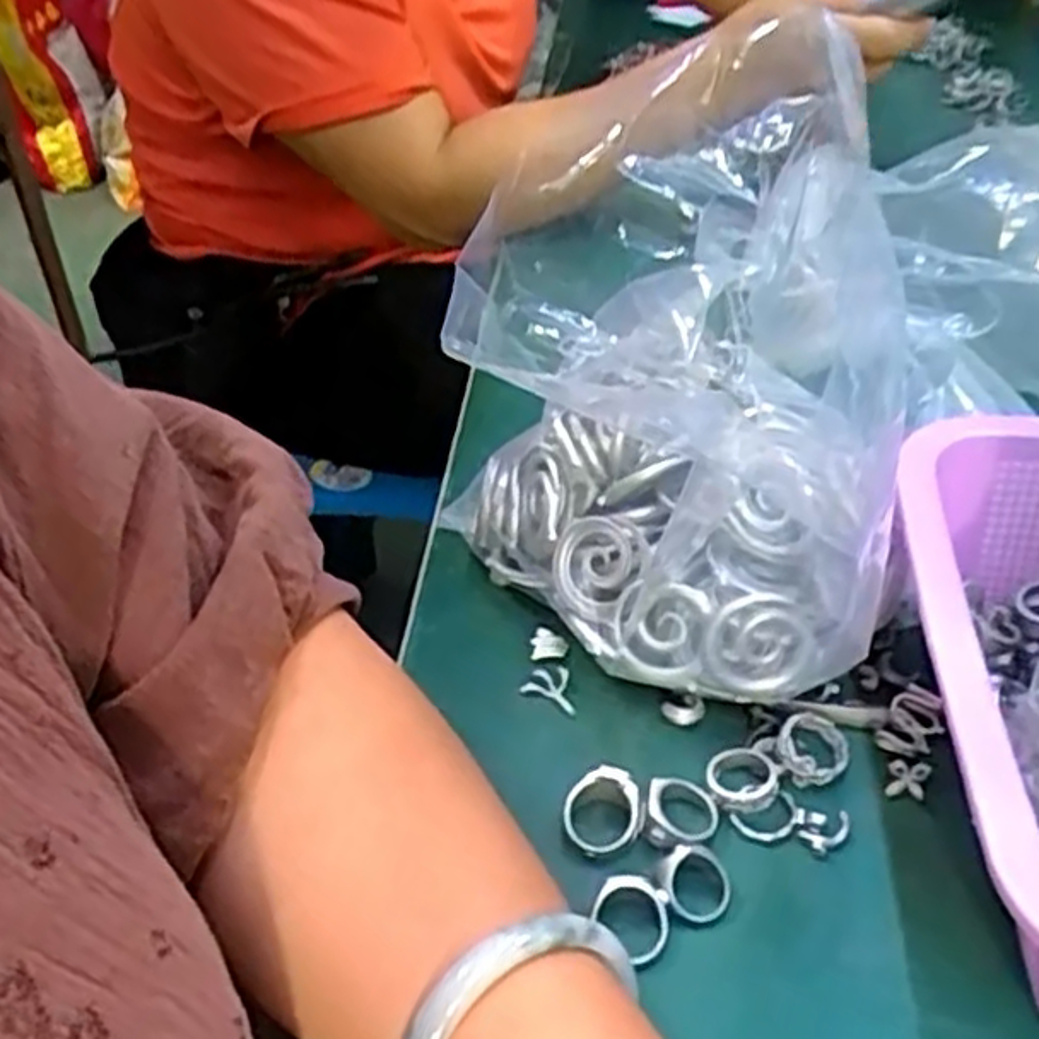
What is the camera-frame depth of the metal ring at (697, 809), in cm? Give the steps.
Edges: (646, 811), (718, 811)
Real size across the view ~ 2.3 cm
Size in the image = 718 - 646 = 72 px
Focal length ~ 1060 px
Depth = focal length * real size / size in the image = 1060 * 2.3 / 72 = 33.9 cm
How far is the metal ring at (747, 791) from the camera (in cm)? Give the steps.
Edges: (705, 778), (779, 778)
Real size across the view ~ 2.5 cm
Size in the image = 779 - 705 = 74 px
Depth = focal length * real size / size in the image = 1060 * 2.5 / 74 = 35.8 cm
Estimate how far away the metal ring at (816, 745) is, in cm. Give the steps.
Edges: (808, 712), (808, 787)
Real size across the view ~ 2.6 cm
Size in the image = 787 - 712 = 75 px
Depth = focal length * real size / size in the image = 1060 * 2.6 / 75 = 36.7 cm
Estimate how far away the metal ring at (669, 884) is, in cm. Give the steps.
Edges: (693, 844), (693, 925)
Real size across the view ~ 2.5 cm
Size in the image = 925 - 844 = 81 px
Depth = focal length * real size / size in the image = 1060 * 2.5 / 81 = 32.7 cm
